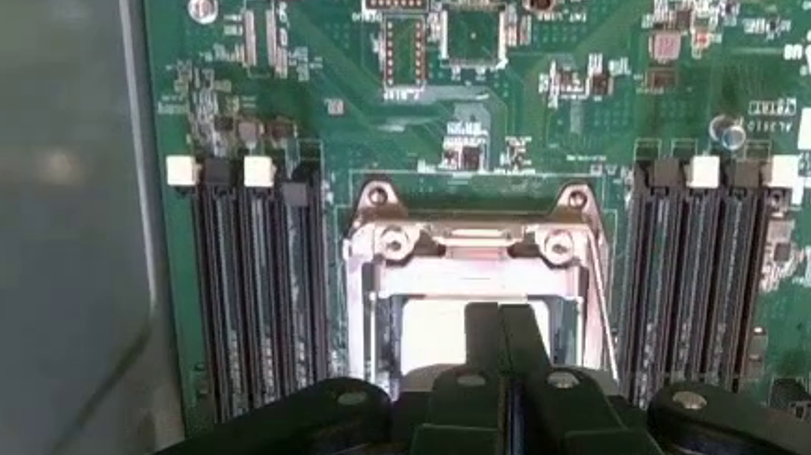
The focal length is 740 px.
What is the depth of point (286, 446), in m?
0.092
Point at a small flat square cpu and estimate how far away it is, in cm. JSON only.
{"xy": [435, 340], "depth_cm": 21.0}
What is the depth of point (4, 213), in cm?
14.1
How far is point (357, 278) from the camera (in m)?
0.210
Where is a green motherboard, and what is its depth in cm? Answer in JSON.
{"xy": [681, 36], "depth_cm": 19.3}
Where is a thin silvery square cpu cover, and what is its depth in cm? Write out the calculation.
Location: (474, 243)
Endpoints: (345, 286), (607, 275)
Apparent span = √((607 - 345)² + (286 - 275)²) = 262 px
Physical span ≈ 7.5 cm
Depth = focal length · physical span / apparent span = 740 · 7.5 / 262 = 21.2 cm
